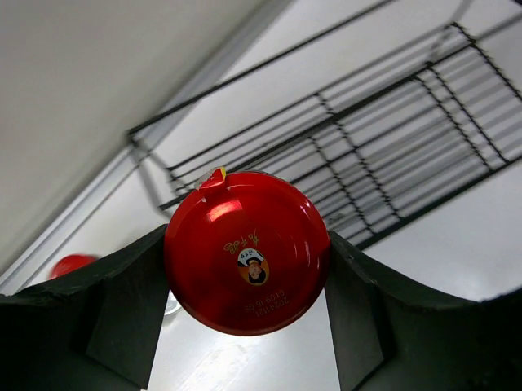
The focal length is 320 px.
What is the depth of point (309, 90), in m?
0.560
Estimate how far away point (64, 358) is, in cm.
6.5
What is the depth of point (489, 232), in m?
0.481
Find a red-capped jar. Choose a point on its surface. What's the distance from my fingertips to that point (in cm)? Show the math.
Where the fingertips would meet: pixel (247, 234), depth ≈ 14.9 cm
Red-capped jar: pixel (247, 240), depth ≈ 12.2 cm
Ahead = object depth − fingertip depth = 12.2 − 14.9 = -2.7 cm
Right of the fingertips ≈ 0.1 cm
Down from the fingertips ≈ -0.1 cm
Straight-line distance = √(ahead² + right² + down²) = √((-2.7)² + 0.1² + (-0.1)²) = 2.7 cm
